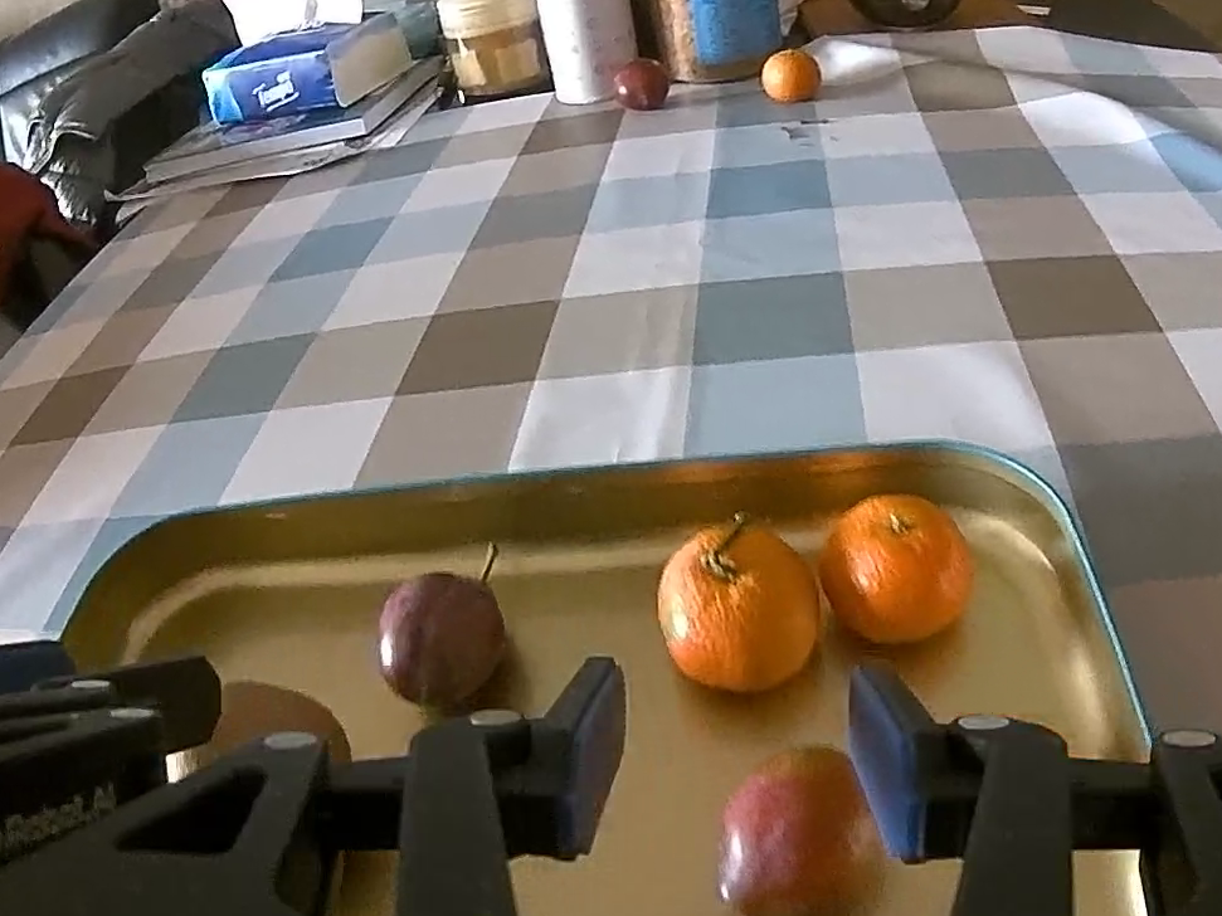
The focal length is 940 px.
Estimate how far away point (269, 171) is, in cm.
61.9
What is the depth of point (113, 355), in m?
0.447
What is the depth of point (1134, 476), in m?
0.288
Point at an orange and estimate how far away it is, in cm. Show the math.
Position in the image: (892, 559)
Endpoints: (862, 502), (928, 635)
Size in pixels = √((928 − 862)² + (635 − 502)²) = 148 px
Physical size ≈ 3.9 cm
Depth = focal length × physical size ÷ size in pixels = 940 × 3.9 ÷ 148 = 24.8 cm
